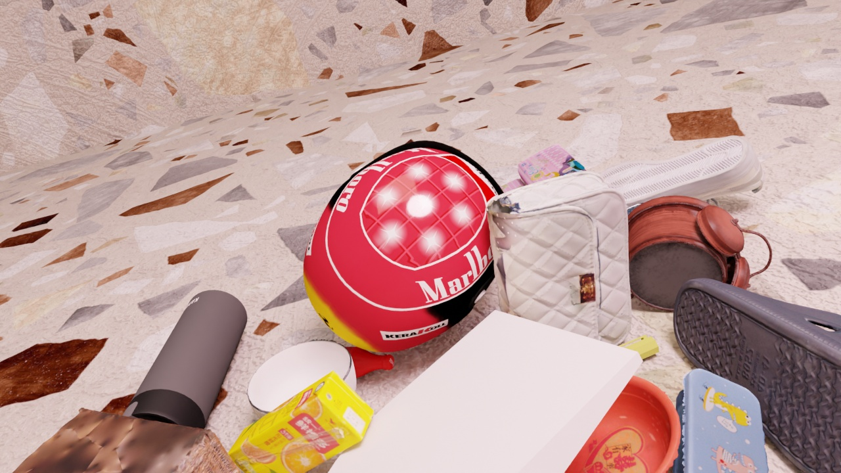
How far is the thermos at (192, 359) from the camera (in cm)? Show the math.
Edge pixels: (232, 294), (160, 421)
True size parallel to the image plane ≈ 17.4 cm
Size in the image = √((232 - 160)² + (421 - 294)²) = 146 px
Focal length ≈ 600 px
Distance = focal length · true size / size in the image = 600 · 17.4 / 146 = 71.5 cm
